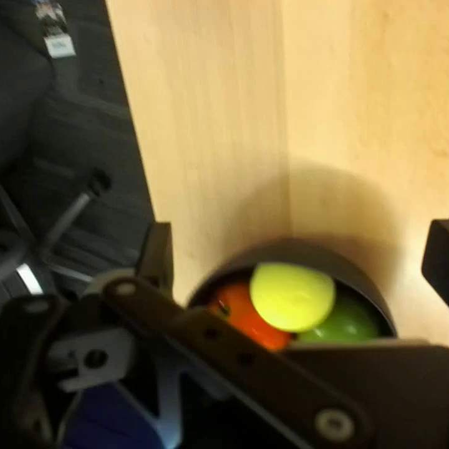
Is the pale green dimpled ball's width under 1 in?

no

